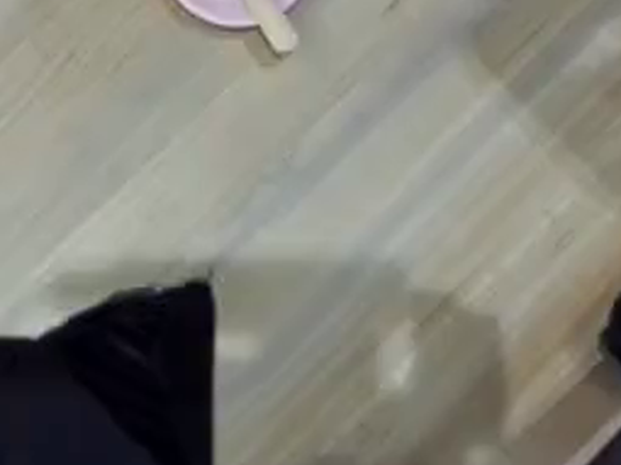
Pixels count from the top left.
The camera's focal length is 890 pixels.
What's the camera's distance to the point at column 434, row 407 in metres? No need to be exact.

0.46m.

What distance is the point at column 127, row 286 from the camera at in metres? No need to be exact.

Maybe 0.44m.

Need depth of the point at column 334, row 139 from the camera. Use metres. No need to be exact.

Estimated at 0.46m.

